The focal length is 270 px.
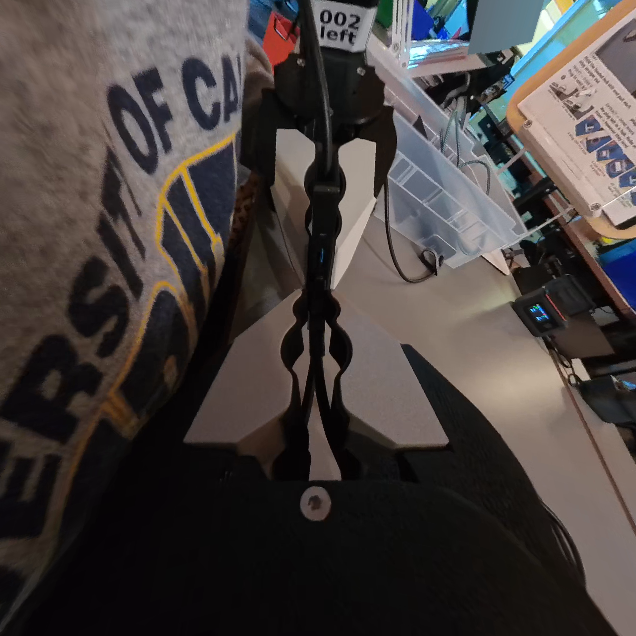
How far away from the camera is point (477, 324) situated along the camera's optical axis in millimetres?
386

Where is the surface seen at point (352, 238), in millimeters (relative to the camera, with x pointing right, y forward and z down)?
(21, 160, -48)

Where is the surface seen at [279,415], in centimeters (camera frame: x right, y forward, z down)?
(-1.0, 7.1, 2.6)

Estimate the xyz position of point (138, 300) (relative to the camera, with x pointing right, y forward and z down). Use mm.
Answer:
(-49, 73, -5)

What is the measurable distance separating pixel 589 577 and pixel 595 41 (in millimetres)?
758

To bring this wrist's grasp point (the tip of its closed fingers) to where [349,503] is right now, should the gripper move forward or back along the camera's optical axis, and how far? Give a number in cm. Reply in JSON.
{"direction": "back", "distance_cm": 10.3}

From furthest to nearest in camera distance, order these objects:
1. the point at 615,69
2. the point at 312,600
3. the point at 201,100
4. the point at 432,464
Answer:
the point at 615,69
the point at 201,100
the point at 432,464
the point at 312,600

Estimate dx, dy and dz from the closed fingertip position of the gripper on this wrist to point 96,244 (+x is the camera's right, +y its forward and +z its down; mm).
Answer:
(-45, -99, -1)

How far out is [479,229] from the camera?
0.36m

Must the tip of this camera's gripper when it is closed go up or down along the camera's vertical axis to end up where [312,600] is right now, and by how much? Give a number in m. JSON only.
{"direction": "down", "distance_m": 0.055}

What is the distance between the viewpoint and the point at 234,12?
10.4 centimetres

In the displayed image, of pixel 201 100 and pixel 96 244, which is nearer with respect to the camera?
pixel 96 244

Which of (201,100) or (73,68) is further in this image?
(201,100)

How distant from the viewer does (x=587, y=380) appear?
1.820 ft

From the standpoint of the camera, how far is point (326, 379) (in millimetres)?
198

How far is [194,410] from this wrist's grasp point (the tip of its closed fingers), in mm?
95

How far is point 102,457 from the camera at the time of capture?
0.222ft

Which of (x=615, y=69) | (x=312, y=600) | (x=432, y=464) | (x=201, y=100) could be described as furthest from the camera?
(x=615, y=69)

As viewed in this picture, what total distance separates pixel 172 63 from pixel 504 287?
2.022 ft

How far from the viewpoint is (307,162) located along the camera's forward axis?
0.537 feet

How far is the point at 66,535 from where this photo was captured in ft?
0.21

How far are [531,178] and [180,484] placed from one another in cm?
276.3

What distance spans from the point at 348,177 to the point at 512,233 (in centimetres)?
30.2

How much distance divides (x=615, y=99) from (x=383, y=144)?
572 millimetres

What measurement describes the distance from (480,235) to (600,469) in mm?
388

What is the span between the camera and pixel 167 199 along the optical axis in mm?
87

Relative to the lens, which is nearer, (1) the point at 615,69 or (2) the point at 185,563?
(2) the point at 185,563
